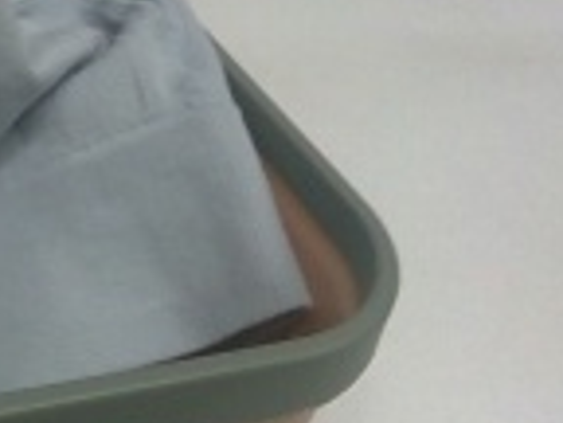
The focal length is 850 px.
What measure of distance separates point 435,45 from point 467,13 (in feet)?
0.21

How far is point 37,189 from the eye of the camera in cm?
20.2

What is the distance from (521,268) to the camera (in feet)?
1.15

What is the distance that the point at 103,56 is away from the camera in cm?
21.7

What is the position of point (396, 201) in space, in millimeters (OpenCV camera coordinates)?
(45, -4, 364)

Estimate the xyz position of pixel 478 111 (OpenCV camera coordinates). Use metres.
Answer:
(0.094, -0.050, 0.447)

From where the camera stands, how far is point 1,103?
0.614 feet

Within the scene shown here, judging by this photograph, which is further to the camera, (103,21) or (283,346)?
(103,21)

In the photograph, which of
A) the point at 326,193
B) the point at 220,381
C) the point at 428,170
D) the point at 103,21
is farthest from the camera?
the point at 428,170

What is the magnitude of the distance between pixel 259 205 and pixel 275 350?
0.200 feet

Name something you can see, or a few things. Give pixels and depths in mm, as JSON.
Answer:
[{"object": "basket", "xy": [213, 370], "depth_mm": 141}]

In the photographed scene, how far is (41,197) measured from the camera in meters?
0.20

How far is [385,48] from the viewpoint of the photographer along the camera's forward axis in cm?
48.3

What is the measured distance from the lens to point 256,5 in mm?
493

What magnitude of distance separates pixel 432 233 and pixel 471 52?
0.19m

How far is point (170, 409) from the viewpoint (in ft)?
0.46

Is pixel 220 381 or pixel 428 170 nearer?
pixel 220 381

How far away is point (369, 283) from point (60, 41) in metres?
0.11
